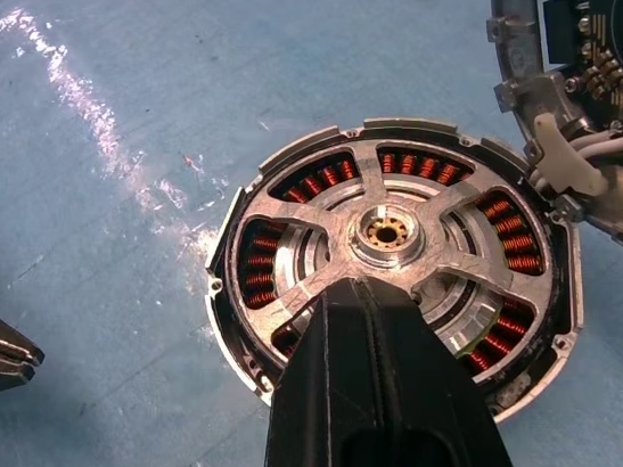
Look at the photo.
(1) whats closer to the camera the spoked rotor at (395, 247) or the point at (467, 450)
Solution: the point at (467, 450)
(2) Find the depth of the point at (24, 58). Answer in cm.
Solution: 27 cm
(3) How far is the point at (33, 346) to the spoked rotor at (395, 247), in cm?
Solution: 10 cm
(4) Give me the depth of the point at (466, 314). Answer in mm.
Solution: 108 mm
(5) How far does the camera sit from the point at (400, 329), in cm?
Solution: 8 cm
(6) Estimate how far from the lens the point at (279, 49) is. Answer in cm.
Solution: 23 cm
